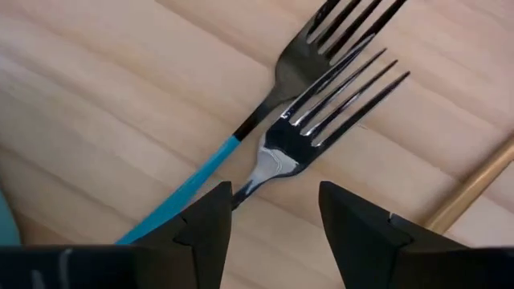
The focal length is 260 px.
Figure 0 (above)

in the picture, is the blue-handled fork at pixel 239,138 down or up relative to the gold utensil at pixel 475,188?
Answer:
Up
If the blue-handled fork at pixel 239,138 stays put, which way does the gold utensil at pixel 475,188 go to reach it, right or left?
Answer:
Left
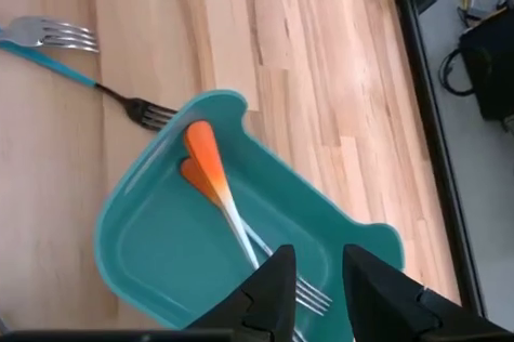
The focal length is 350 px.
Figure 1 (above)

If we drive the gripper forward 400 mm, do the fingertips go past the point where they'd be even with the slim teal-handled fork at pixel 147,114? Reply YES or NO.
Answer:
YES
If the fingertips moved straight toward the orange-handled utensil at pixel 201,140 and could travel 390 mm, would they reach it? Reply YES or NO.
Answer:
YES
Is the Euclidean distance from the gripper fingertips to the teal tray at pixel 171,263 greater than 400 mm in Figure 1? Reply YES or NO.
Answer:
NO
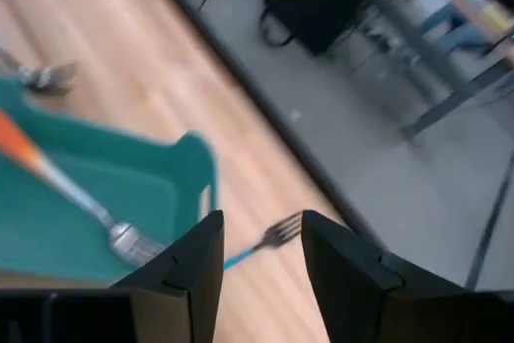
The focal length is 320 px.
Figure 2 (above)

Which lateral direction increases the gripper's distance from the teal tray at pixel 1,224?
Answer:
Right
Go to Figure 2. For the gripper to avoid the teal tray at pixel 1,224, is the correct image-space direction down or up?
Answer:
Up
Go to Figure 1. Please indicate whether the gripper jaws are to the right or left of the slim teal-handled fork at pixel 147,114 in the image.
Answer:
Right
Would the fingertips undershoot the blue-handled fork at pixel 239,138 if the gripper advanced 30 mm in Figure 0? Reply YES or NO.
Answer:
NO
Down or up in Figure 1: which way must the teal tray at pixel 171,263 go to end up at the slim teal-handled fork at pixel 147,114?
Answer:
Up
